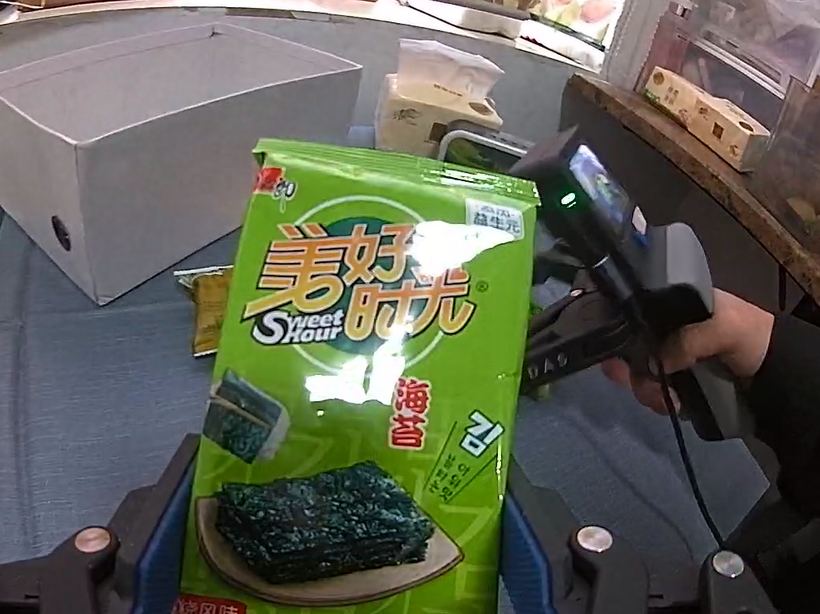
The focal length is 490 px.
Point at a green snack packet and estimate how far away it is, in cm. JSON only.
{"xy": [342, 563], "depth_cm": 8.9}
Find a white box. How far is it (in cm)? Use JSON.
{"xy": [121, 147], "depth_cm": 24.6}
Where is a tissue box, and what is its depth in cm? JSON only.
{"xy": [717, 122], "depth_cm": 59.4}
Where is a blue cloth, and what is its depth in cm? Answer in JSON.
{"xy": [81, 398], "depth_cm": 25.3}
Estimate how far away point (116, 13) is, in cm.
47.1
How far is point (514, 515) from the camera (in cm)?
8.8
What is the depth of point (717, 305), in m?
0.194
